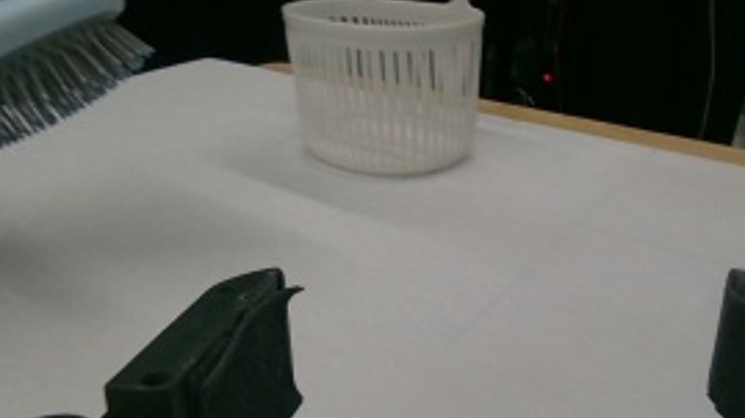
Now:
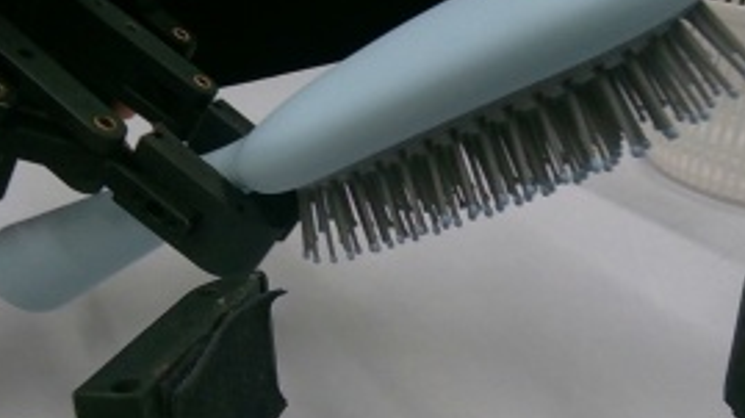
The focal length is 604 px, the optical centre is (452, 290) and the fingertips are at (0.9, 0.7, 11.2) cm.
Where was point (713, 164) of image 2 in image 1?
[350, 146]
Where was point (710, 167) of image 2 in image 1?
[349, 149]
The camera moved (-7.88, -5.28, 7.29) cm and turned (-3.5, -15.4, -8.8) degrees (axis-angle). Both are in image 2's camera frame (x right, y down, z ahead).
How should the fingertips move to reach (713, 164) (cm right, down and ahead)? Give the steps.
In image 1: (350, 146)
Lens distortion: small
Corrected for the turn = (350, 146) rotated by (3.5, 15.4, 8.8) degrees = (539, 105)
Parallax in x = 539 - 713 = -174 px
Pixels from centre = 539 - 452 = 87 px
Depth = (focal length * move right - pixels from centre * move ahead) / parallax = (604 * (-7.88) - 87 * 7.29) / (-174) = (-4759.52 - 634.23) / (-174) = -5393.75 / (-174) = 31.0 cm
Right of the camera = (x - centre x) * depth / focal length = (713 - 452) * 31.0 / 604 = 13.4 cm
Down from the camera = (y - centre y) * depth / focal length = (164 - 290) * 31.0 / 604 = -6.5 cm
From the fingertips = (right, down, depth) - fingertips = (13.4, -6.5, 31.0) - (0.9, 0.7, 11.2) = (12.5, -7.2, 19.8) cm
If I closed now, would that point be between the fingertips? no
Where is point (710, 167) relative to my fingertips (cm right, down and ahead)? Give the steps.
In image 1: (349, 149)
Lens distortion: small
Corrected for the turn = (349, 149) rotated by (3.5, 15.4, 8.8) degrees = (538, 108)
Parallax in x = 538 - 710 = -172 px
Pixels from centre = 538 - 452 = 86 px
Depth = (focal length * move right - pixels from centre * move ahead) / parallax = (604 * (-7.88) - 86 * 7.29) / (-172) = (-4759.52 - 626.94) / (-172) = -5386.46 / (-172) = 31.3 cm
Right of the camera = (x - centre x) * depth / focal length = (710 - 452) * 31.3 / 604 = 13.4 cm
Down from the camera = (y - centre y) * depth / focal length = (167 - 290) * 31.3 / 604 = -6.4 cm
From the fingertips = (right, down, depth) - fingertips = (13.4, -6.4, 31.3) - (0.9, 0.7, 11.2) = (12.5, -7.1, 20.1) cm
If I closed now, would that point be between the fingertips? no
